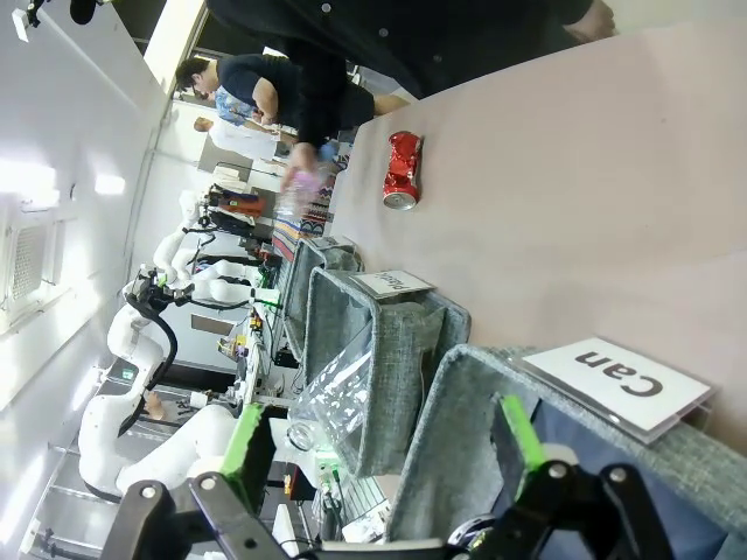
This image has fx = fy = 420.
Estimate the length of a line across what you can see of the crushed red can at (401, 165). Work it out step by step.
Physical size ≈ 12.8 cm
Opposite edges: (400, 209), (403, 131)
Size in the image = sqrt((403 - 400)^2 + (209 - 131)^2) = 78 px
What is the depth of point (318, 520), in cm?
106.9
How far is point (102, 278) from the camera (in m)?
4.070
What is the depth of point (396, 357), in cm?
42.8
